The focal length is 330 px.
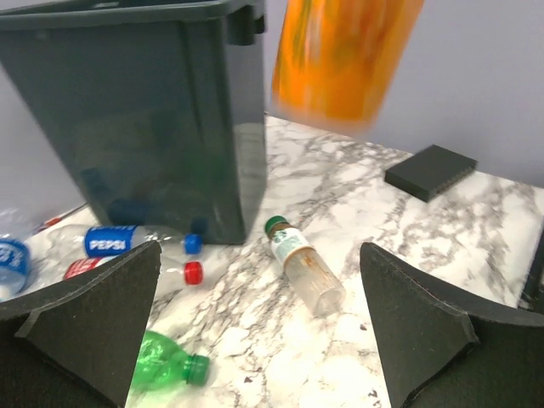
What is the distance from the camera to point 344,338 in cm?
40.3

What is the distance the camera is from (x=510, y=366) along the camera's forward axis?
0.186ft

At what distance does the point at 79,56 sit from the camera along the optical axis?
14.15 inches

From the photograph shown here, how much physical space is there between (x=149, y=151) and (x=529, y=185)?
66.3cm

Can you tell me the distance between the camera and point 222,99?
0.377 meters

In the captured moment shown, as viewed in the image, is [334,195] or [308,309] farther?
[334,195]

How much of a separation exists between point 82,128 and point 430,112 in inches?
25.37

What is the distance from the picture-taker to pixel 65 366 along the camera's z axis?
0.082m

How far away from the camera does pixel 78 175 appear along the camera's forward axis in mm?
483

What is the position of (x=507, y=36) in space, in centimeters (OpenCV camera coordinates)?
(39.6, -29.1, 56.0)

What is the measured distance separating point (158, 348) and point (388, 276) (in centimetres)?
32.1

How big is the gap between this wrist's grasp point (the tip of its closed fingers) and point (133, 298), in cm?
5.5

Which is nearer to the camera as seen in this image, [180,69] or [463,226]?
[180,69]

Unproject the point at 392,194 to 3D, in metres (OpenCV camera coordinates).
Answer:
(0.221, -0.026, 0.626)

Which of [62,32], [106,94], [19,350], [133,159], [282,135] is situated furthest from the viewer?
[282,135]

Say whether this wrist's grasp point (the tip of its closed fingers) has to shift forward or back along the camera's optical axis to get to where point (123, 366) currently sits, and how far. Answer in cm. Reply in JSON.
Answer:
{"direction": "back", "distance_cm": 3.6}

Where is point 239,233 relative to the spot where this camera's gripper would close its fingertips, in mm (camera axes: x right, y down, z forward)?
(-49, 20, 375)

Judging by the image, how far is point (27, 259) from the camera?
1.675ft

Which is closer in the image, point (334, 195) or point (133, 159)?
point (133, 159)

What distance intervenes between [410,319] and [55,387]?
93mm

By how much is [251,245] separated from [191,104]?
0.248m

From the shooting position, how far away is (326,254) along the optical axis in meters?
0.515

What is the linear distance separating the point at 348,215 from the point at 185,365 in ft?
1.166

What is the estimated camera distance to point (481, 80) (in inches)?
24.10

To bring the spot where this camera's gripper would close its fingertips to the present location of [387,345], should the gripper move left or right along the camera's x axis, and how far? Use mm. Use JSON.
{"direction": "right", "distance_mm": 46}

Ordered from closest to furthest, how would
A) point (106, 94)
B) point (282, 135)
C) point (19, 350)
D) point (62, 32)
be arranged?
1. point (19, 350)
2. point (62, 32)
3. point (106, 94)
4. point (282, 135)

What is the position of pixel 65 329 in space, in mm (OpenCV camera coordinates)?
(-52, 30, 81)
